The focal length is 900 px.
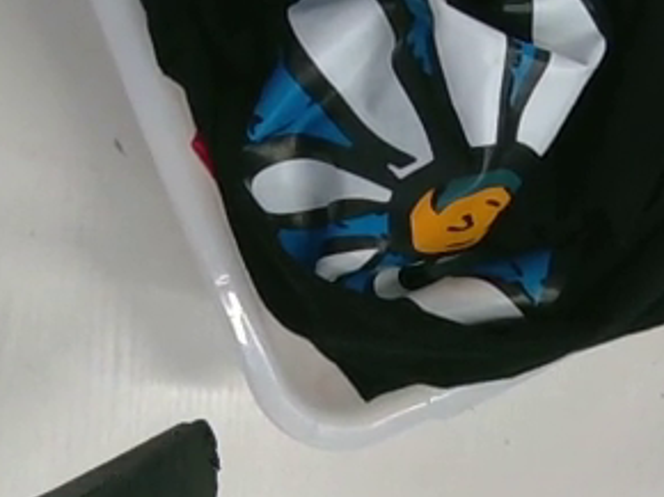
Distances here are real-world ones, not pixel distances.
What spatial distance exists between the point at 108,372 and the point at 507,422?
0.207m

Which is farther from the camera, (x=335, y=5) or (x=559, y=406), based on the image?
(x=559, y=406)

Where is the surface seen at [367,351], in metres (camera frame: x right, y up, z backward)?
(0.012, -0.034, -0.296)

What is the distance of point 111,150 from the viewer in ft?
1.310

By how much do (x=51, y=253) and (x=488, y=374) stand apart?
190 millimetres

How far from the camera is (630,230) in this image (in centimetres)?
29.3

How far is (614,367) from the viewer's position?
50.3cm

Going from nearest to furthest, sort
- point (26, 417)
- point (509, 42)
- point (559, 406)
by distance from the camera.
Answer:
point (509, 42), point (26, 417), point (559, 406)

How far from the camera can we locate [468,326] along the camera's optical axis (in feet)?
0.970

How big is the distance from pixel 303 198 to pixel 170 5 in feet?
0.232

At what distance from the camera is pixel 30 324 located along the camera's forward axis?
389mm

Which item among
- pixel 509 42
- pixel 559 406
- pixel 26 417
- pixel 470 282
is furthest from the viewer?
pixel 559 406

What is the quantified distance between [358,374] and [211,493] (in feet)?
0.579

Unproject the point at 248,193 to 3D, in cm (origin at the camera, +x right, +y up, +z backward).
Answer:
(-2.5, 1.7, -29.4)

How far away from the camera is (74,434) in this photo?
0.394 meters

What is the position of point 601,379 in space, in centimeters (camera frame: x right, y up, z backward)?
(15.4, -7.4, -49.9)

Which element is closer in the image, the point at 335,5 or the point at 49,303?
the point at 335,5

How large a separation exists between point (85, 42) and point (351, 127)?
0.510ft

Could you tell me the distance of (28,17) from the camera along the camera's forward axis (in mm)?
387

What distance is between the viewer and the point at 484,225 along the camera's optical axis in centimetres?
30.0

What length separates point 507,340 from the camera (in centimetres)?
29.6

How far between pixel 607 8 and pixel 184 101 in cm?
13.6

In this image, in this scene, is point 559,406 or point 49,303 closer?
point 49,303
